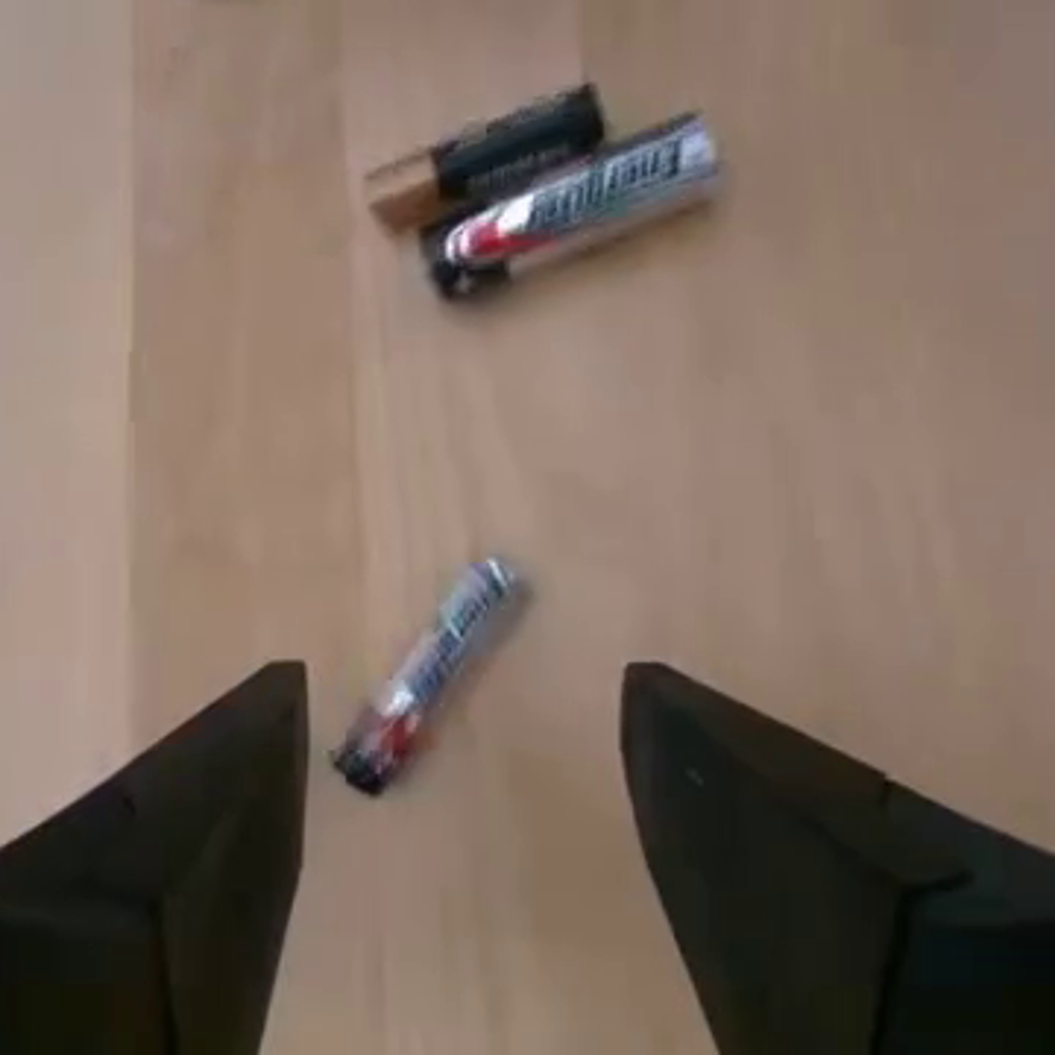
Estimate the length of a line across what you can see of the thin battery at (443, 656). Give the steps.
Real span ≈ 4.4 cm
Opposite edges: (349, 783), (510, 567)
Span in the image = sqrt((510 - 349)^2 + (783 - 567)^2) = 269 px
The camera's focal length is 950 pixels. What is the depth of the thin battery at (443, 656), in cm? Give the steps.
Depth = focal length * real span / span in the image = 950 * 4.4 / 269 = 15.5 cm
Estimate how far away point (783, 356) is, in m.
0.149
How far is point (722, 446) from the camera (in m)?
0.149
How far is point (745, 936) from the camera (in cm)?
7.9
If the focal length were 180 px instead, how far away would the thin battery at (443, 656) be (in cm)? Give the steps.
Depth = focal length * real span / span in the image = 180 * 4.4 / 269 = 2.9 cm
